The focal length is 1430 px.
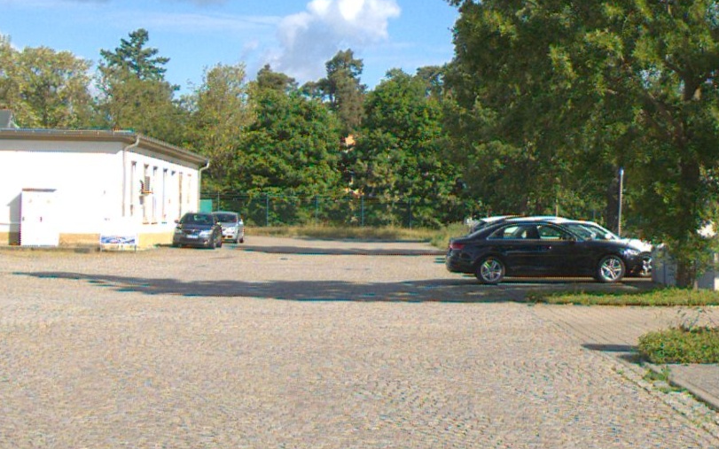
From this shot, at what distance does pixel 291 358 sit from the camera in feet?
52.0

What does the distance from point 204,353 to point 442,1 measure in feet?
42.1

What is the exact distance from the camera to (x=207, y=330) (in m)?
19.6

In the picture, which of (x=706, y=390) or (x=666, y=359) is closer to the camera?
(x=706, y=390)

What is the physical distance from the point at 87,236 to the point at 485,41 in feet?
104

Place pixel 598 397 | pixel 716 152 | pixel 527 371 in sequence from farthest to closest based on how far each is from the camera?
1. pixel 716 152
2. pixel 527 371
3. pixel 598 397

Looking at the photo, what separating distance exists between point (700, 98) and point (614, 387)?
12.5 meters

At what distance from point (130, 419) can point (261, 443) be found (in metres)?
1.63

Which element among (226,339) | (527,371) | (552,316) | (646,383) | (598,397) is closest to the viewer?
(598,397)

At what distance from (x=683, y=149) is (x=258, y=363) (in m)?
13.4

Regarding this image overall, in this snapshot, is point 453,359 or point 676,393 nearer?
point 676,393

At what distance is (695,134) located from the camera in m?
26.1

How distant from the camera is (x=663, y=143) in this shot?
26.6 m

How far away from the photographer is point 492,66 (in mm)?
25674

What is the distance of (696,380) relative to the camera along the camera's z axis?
13.5m

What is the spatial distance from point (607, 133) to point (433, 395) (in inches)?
488

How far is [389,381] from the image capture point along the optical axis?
538 inches

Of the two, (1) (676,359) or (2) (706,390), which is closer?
(2) (706,390)

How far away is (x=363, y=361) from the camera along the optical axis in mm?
15400

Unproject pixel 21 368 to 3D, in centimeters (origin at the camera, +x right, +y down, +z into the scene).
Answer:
(-350, 143, 1500)

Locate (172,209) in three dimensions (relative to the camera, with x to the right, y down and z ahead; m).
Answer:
(-8.90, -0.70, 68.42)

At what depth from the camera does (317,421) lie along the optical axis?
11.0m

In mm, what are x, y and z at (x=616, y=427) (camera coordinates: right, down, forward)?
(1929, 1453, 10703)
